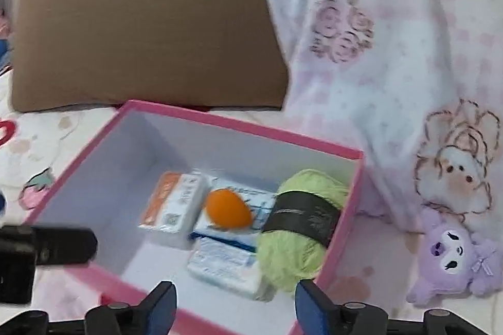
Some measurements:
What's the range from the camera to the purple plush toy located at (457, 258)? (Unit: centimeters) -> 33.3 centimeters
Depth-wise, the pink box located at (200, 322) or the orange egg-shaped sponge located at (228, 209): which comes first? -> The pink box
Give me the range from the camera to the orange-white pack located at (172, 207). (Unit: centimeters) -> 43.5 centimeters
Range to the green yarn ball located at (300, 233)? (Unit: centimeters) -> 33.0 centimeters
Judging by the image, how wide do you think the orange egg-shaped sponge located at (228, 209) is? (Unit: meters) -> 0.049 meters
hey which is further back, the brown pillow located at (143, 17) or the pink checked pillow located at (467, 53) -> The brown pillow
